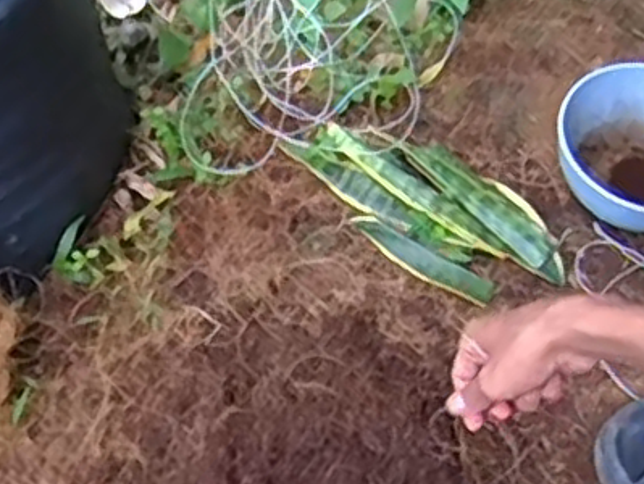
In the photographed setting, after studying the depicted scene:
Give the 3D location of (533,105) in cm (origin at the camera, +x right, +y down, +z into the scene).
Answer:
(19.0, -12.3, 84.3)

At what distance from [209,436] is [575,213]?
35.3 cm

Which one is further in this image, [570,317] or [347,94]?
[347,94]

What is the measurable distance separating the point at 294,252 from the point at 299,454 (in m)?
0.19

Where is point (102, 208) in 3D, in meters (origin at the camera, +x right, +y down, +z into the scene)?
(-0.186, -0.028, 0.812)

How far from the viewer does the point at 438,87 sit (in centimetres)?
86.6

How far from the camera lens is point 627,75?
2.536 ft

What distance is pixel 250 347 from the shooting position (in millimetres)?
721

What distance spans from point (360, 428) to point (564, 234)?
0.823 ft

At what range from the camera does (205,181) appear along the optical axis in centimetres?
80.8

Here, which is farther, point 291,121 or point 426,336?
point 291,121

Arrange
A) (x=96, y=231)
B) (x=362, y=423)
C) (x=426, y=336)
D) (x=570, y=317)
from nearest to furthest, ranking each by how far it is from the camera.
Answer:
(x=570, y=317)
(x=362, y=423)
(x=426, y=336)
(x=96, y=231)

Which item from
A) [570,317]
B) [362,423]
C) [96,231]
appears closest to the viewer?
[570,317]

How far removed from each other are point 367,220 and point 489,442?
204 millimetres

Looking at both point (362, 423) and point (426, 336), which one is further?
point (426, 336)

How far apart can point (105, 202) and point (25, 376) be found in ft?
0.55

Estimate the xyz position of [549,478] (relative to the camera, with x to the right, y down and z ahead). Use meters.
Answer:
(0.161, 0.167, 0.658)

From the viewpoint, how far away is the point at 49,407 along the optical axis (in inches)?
27.89

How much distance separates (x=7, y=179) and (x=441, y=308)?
1.095 feet

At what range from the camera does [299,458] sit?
0.63 metres

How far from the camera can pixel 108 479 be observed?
2.193ft

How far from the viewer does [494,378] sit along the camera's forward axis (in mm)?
561

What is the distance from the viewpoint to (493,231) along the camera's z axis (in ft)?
2.48
